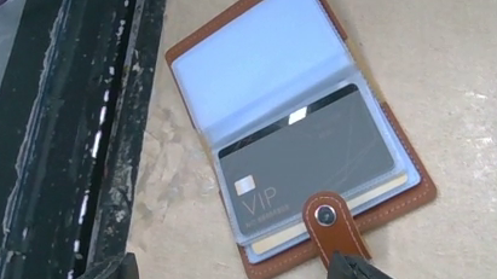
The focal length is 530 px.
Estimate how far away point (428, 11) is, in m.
0.286
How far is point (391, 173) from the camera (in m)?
0.252
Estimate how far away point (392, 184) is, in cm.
25.2
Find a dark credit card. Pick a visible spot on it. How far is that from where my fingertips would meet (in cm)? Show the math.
Where the fingertips would meet: at (233, 247), depth ≈ 14.8 cm
Dark credit card: at (318, 152), depth ≈ 27.1 cm
Ahead = object depth − fingertip depth = 27.1 − 14.8 = 12.3 cm
Right of the fingertips ≈ 4.2 cm
Down from the fingertips ≈ -2.7 cm
Distance = √(ahead² + right² + down²) = √(12.3² + 4.2² + (-2.7)²) = 13.3 cm
